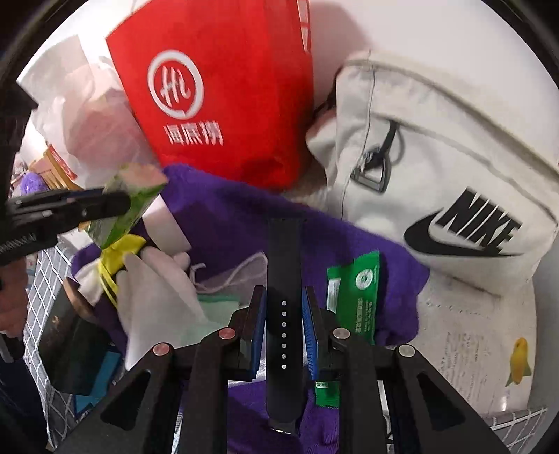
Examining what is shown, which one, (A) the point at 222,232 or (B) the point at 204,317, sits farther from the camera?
(A) the point at 222,232

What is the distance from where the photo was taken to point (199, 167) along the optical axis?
26.1cm

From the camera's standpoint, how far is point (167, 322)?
0.446ft

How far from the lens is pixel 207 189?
0.25 metres

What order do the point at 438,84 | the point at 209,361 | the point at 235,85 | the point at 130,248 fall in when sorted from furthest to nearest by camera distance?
the point at 130,248 → the point at 235,85 → the point at 438,84 → the point at 209,361

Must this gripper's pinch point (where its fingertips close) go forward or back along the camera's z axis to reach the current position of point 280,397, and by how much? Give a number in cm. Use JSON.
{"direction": "back", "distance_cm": 3.4}

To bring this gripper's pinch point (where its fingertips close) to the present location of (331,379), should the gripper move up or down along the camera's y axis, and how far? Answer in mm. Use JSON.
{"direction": "down", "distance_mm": 17}

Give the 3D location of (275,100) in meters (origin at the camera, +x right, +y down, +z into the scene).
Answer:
(-0.007, -0.120, 0.160)

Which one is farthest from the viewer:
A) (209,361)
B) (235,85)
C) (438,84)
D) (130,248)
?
(130,248)

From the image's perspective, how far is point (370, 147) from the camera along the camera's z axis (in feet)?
0.53

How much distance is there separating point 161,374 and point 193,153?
255mm

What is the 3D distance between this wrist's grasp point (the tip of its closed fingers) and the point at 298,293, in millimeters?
11

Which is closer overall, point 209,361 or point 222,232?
point 209,361

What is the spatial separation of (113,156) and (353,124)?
34.4 centimetres

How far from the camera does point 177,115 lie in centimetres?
19.6

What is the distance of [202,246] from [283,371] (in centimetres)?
16.8

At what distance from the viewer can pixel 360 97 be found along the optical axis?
0.490 feet

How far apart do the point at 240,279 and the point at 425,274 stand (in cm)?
18.1

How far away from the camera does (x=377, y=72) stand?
0.13 metres

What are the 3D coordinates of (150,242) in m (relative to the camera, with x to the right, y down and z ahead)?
(-0.144, 0.005, 0.199)

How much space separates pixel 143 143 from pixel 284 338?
35.8cm

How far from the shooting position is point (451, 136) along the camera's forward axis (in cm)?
11.5

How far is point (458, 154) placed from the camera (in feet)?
0.38

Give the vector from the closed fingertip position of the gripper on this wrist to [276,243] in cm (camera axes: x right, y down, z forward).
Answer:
(-0.6, -3.3, 0.8)

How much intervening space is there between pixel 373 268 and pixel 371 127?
0.392 feet

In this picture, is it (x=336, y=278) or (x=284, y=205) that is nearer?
(x=336, y=278)

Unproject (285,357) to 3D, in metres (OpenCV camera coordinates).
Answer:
(0.001, 0.066, 0.105)
